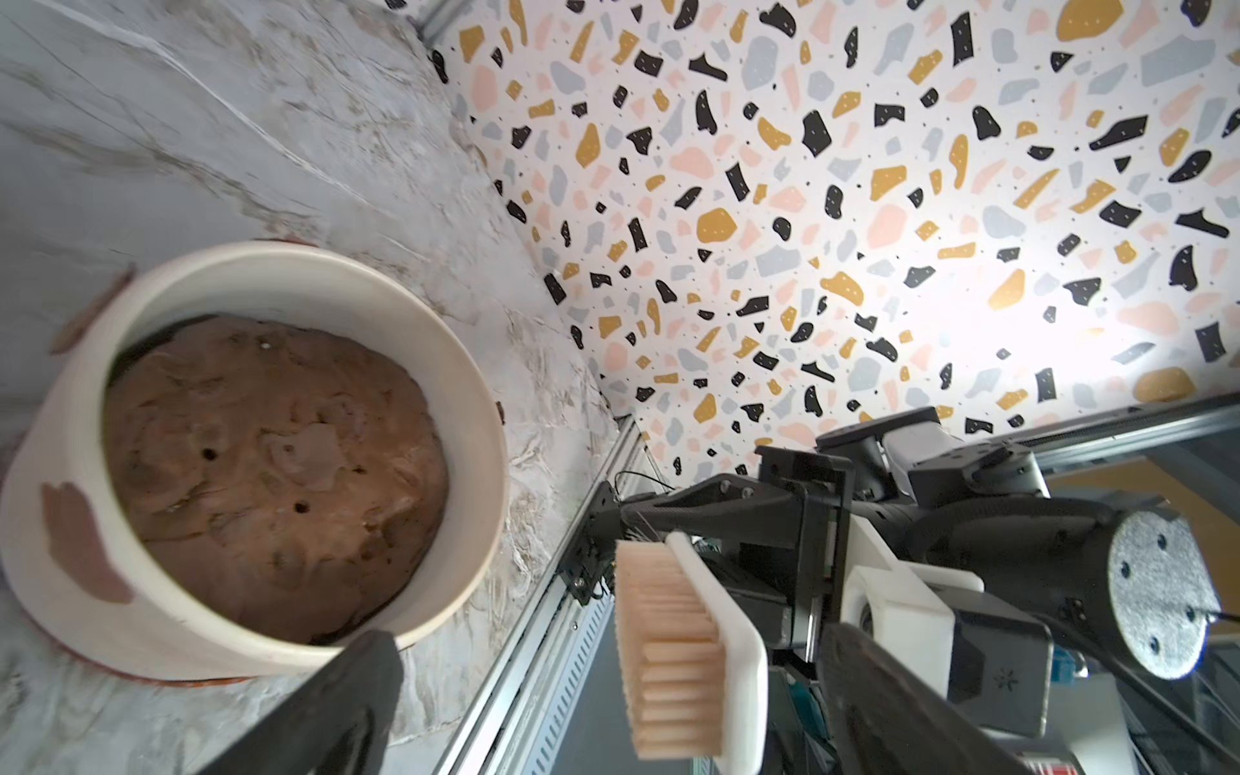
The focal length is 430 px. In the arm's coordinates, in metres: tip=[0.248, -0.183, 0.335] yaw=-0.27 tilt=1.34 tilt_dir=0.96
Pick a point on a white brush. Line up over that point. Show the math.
White brush: at (670, 644)
Where the gripper would land: (124, 732)
Error right in the picture ≈ 0.013 m
Error up in the picture ≈ 0.003 m
Picture right, in the arm's axes = (cos(yaw), sin(yaw)) = (cos(-0.27), sin(-0.27)) = (0.964, -0.267)
Picture up, in the arm's axes = (-sin(yaw), cos(yaw)) = (0.267, 0.964)
Move = error right × picture right + error up × picture up = 0.013 × (0.964, -0.267) + 0.003 × (0.267, 0.964) = (0.013, -0.001) m
Goal = tip + move = (0.248, -0.183) + (0.013, -0.001) = (0.261, -0.184) m
Length of the move = √(0.013² + (-0.001)²) = 0.013 m
Lined up to begin with (within 0.02 m)? 0.013 < 0.02, so yes
